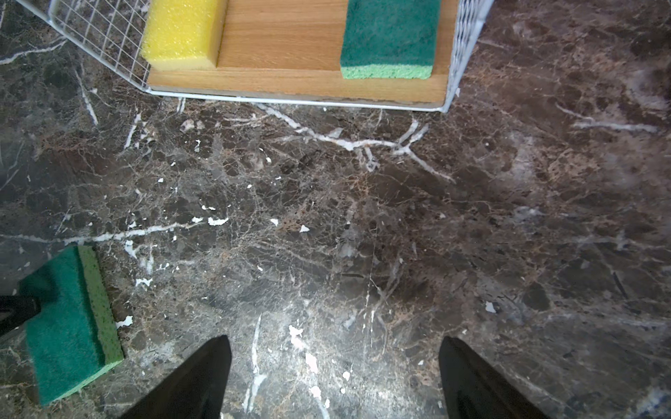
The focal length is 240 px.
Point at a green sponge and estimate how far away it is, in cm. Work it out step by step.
Location: (390, 28)
Edges: (344, 39), (436, 39)
Apparent size = 436 - 344 = 92 px
True size ~ 6.8 cm
Distance = focal length * true size / apparent size = 240 * 6.8 / 92 = 17.7 cm
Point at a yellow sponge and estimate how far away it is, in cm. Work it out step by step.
Location: (185, 23)
Edges: (143, 35), (221, 35)
Apparent size = 221 - 143 = 78 px
True size ~ 7.4 cm
Distance = focal length * true size / apparent size = 240 * 7.4 / 78 = 22.8 cm
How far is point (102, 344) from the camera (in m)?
0.213
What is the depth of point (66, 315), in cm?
21.8
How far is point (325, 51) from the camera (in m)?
0.207
